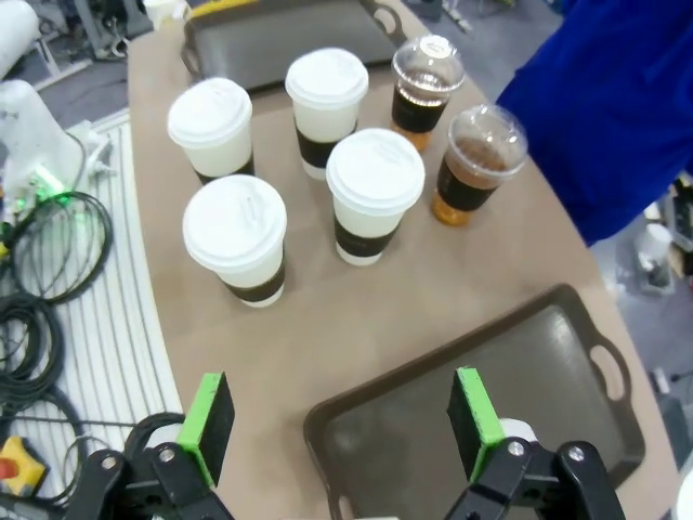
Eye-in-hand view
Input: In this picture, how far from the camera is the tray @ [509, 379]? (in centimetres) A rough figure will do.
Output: 44 cm
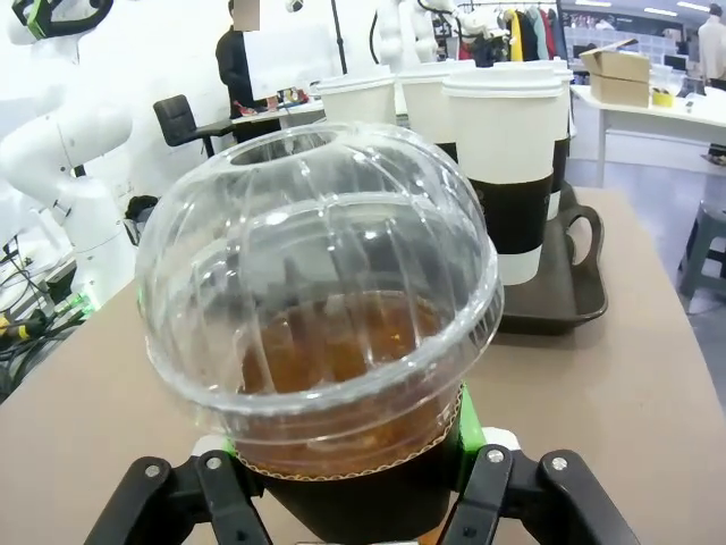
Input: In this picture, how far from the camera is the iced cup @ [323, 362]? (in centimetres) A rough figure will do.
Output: 8 cm
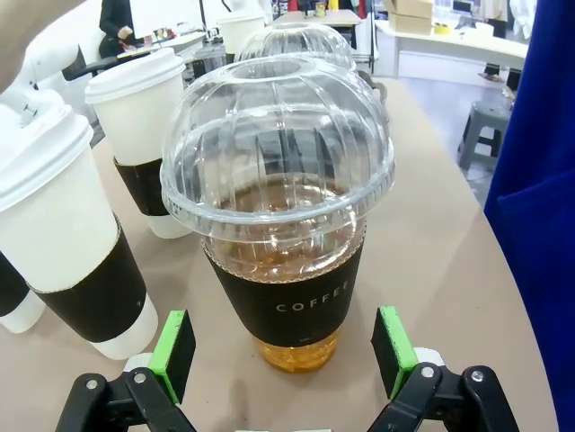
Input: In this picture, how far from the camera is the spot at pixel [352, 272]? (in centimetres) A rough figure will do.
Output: 14 cm
